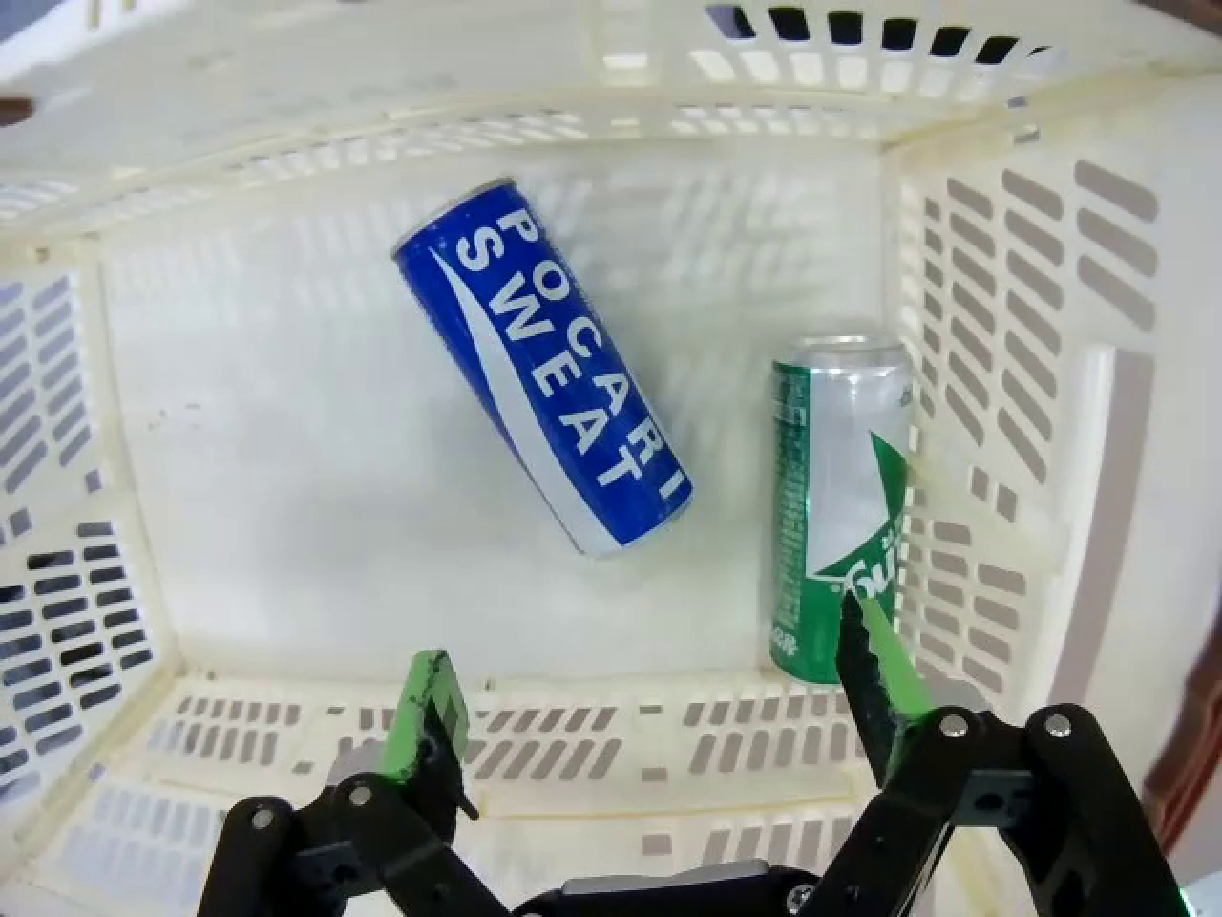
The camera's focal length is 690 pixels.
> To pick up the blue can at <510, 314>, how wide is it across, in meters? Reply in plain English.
In reality, the blue can at <510, 314> is 0.05 m wide.
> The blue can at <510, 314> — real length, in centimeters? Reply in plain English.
End to end, the blue can at <510, 314> spans about 13 cm.
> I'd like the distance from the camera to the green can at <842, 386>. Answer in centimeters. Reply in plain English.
The distance between the lens and the green can at <842, 386> is 23 cm.
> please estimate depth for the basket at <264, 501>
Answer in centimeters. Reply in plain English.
The estimated depth of the basket at <264, 501> from the camera is 29 cm.
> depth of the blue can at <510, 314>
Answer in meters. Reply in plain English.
In camera coordinates, the blue can at <510, 314> has a depth of 0.22 m.
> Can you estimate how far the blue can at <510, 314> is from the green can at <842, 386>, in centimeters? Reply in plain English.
The blue can at <510, 314> lies at a distance from the green can at <842, 386> of about 11 cm.
